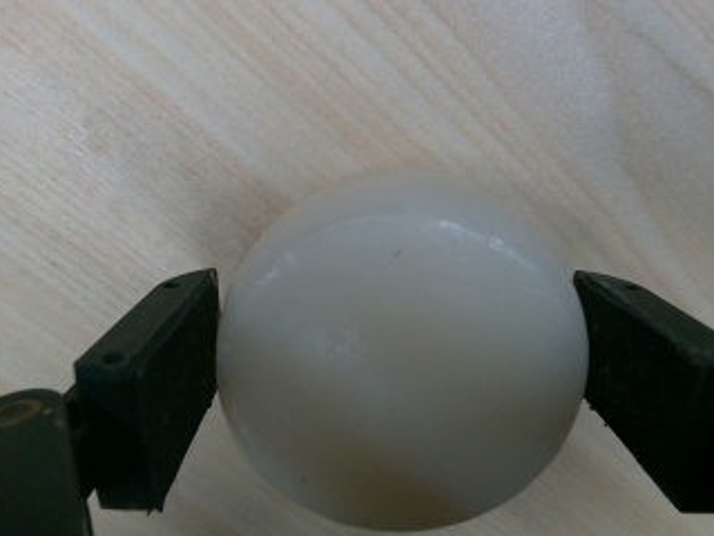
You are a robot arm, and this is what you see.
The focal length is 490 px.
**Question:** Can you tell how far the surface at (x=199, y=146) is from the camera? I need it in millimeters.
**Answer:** I'd say 103 millimeters.

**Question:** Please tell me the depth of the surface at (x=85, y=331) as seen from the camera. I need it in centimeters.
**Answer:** It's 12 centimeters away.

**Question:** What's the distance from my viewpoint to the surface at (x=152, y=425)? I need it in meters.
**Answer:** 0.07 meters or so.

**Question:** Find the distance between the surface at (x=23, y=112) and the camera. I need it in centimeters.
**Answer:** It's 10 centimeters away.

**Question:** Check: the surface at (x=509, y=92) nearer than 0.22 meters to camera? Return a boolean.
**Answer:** True

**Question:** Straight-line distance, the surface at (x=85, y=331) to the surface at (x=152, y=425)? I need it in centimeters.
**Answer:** approx 6 centimeters

